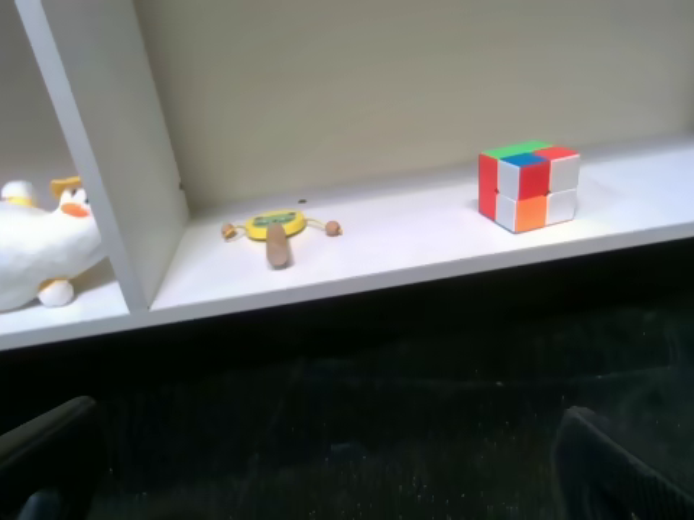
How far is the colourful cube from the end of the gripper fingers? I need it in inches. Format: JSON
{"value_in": 10.9}

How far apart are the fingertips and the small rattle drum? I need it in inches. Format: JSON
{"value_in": 10.9}

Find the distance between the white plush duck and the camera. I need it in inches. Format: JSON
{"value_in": 12.3}

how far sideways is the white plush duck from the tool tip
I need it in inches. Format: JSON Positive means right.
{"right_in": -8.5}

